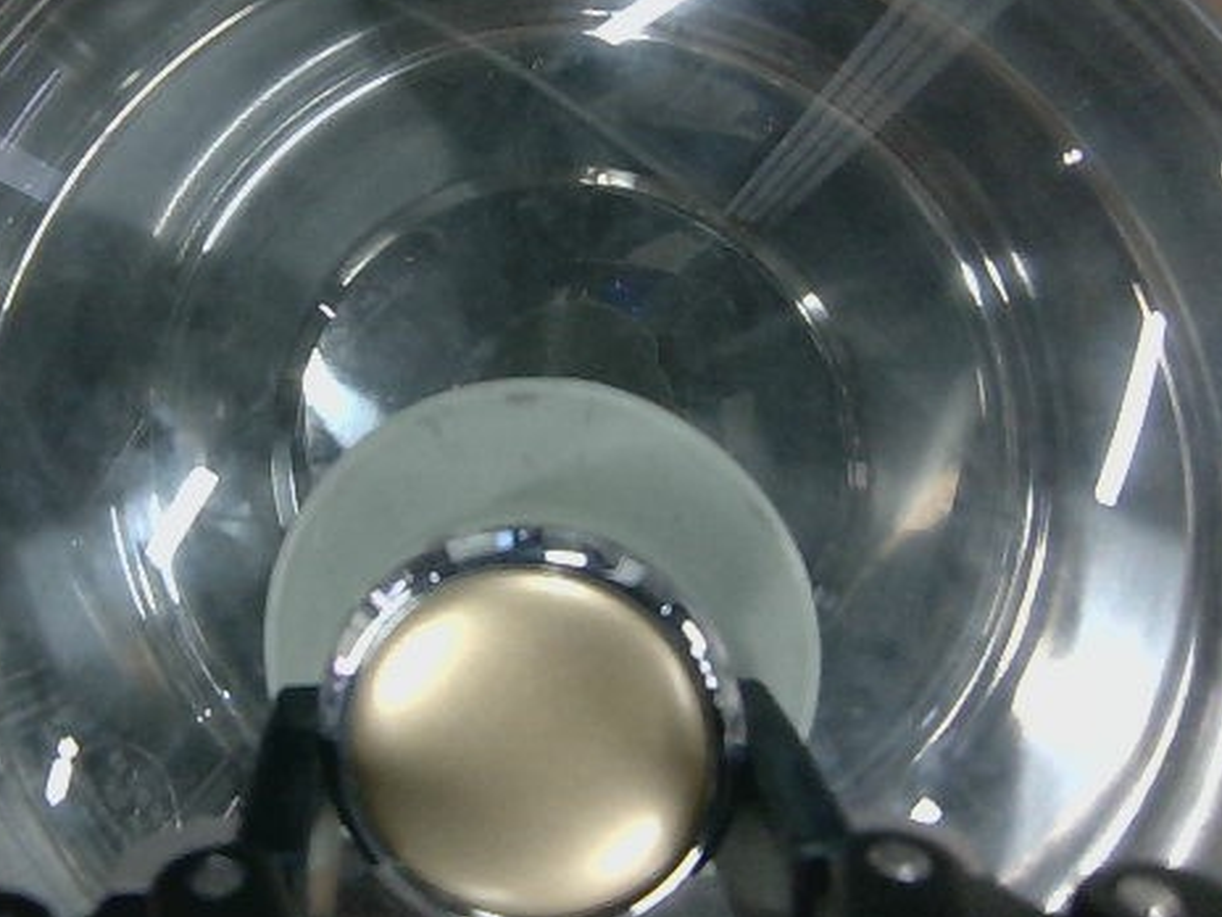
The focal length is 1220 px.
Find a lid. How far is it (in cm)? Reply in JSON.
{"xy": [675, 77], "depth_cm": 23.8}
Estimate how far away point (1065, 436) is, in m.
0.227
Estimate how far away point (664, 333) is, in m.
0.264
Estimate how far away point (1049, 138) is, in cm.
20.9
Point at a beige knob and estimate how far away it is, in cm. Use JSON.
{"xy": [530, 741], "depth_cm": 13.6}
